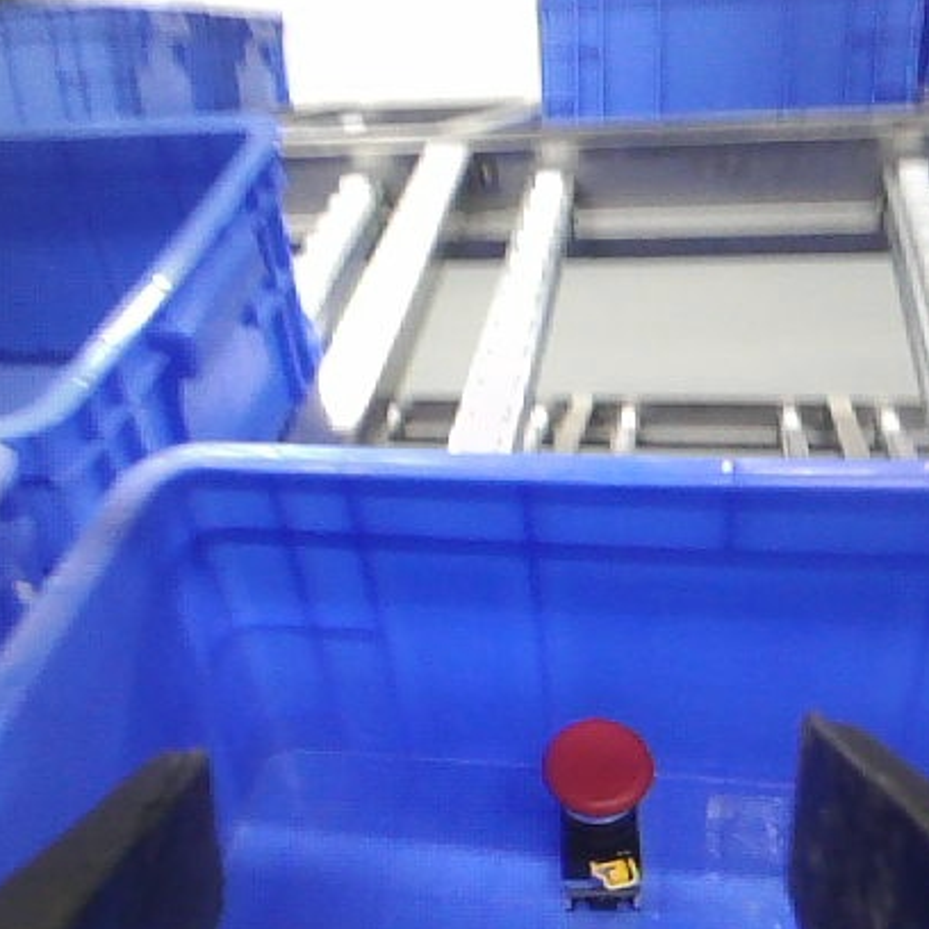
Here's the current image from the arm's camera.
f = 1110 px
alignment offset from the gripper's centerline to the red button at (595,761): 1.5 inches right / 5.6 inches down.
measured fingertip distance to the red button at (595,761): 10.8 inches.
